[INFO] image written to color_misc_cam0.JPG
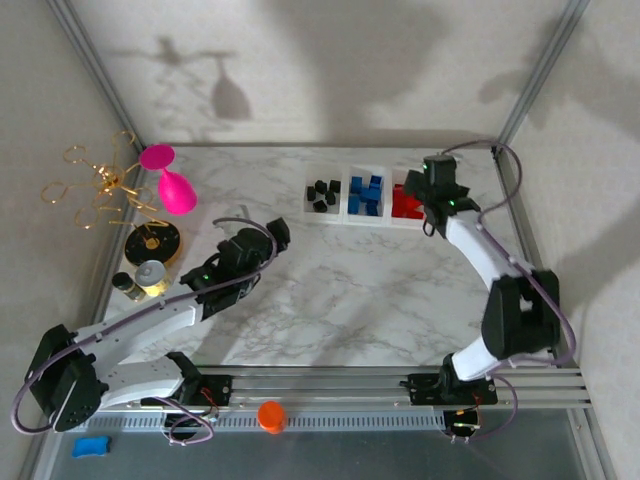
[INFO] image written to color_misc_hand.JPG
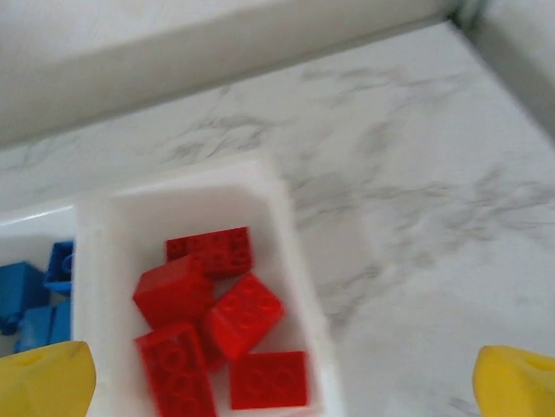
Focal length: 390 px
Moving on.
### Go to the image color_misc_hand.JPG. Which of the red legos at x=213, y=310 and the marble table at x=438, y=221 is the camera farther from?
The marble table sits farther back.

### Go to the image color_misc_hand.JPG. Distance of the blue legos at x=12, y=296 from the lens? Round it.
Its depth is about 27cm.

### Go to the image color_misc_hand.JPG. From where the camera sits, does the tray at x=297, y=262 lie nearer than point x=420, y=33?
Yes

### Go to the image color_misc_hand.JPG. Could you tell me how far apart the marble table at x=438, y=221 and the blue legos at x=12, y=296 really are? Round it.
About 32cm.

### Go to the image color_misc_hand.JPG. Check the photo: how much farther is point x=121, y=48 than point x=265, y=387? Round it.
My estimate is 13cm.

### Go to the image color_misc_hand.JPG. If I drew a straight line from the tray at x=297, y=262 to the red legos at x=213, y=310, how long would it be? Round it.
~6cm

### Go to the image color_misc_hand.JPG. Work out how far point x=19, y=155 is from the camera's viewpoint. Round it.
About 38cm.

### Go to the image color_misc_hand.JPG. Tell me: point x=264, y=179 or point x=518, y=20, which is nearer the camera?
Point x=264, y=179 is the nearer one.

